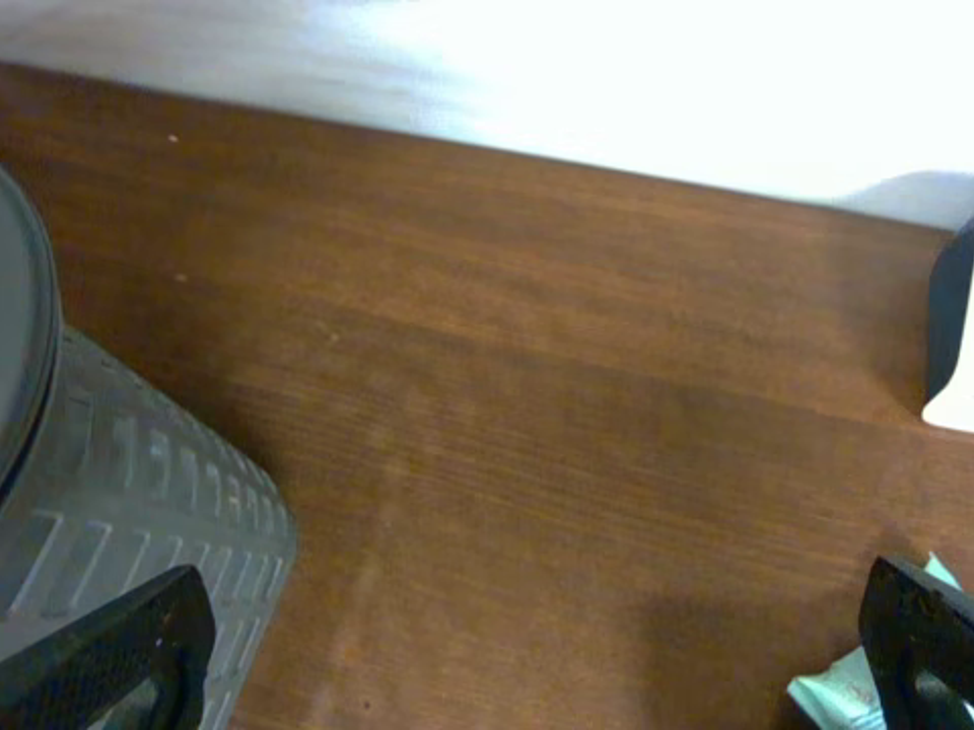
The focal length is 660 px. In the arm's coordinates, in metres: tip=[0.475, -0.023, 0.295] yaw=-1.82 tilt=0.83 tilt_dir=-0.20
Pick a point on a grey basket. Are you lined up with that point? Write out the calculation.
Grey basket: pixel (78, 489)
Going straight down, the gripper lands at: (566, 621)
Error right in the image ≈ -0.135 m
Error up in the image ≈ 0.031 m
Image right, in the arm's axes = (cos(yaw), sin(yaw)) = (cos(-1.82), sin(-1.82)) = (-0.247, -0.969)
Image up, in the arm's axes = (-sin(yaw), cos(yaw)) = (0.969, -0.247)
Move = error right × image right + error up × image up = -0.135 × (-0.247, -0.969) + 0.031 × (0.969, -0.247) = (0.063, 0.123) m
Goal = tip + move = (0.475, -0.023) + (0.063, 0.123) = (0.538, 0.100) m
Distance to move = √(0.063² + 0.123²) = 0.138 m
Lined up (within 0.02 m)? 0.138 ≥ 0.02, so no
